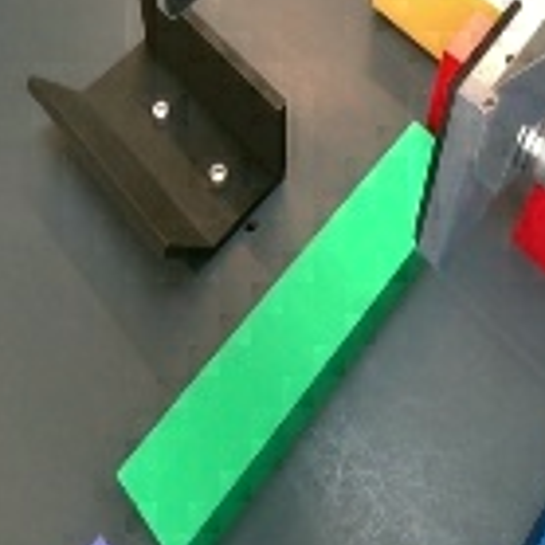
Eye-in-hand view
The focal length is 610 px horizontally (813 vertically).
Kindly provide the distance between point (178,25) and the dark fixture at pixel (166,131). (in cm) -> Approximately 4.6cm.
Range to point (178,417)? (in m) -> The camera is 0.260m from point (178,417).
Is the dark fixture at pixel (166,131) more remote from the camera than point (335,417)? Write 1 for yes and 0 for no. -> 1
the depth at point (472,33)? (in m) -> It's about 0.303m away.
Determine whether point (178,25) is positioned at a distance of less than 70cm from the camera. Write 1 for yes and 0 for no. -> 1
